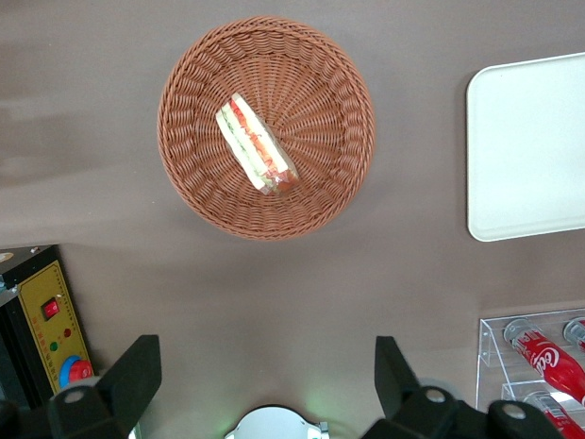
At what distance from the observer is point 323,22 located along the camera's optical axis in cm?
50.5

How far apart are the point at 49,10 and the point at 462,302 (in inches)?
30.18

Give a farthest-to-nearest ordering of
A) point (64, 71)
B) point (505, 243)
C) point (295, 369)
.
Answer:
point (295, 369), point (505, 243), point (64, 71)

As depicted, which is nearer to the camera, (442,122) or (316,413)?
(442,122)

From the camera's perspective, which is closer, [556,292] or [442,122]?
[442,122]

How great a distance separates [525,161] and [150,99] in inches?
22.52

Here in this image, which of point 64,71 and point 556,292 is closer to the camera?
point 64,71

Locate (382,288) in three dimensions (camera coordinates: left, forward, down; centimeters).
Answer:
(-15.4, 61.9, 11.7)

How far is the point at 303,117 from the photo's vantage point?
0.525 metres

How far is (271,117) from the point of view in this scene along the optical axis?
0.525 m

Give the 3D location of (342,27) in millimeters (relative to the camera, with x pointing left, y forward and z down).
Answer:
(-70, 506, -265)

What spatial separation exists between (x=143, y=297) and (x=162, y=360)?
12.7 centimetres

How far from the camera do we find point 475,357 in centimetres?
65.9

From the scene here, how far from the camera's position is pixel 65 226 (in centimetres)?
58.7

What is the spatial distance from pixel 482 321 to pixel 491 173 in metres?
0.263

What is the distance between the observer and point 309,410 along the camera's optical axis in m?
0.692

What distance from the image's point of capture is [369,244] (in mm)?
598

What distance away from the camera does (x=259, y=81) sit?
0.514 metres

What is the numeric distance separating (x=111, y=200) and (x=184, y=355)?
0.982 ft

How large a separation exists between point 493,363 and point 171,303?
1.935 feet

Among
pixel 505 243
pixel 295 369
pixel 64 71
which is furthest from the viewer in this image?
pixel 295 369

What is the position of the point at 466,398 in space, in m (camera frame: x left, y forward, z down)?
(-0.332, 0.685, 0.342)

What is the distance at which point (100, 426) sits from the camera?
3.41 inches
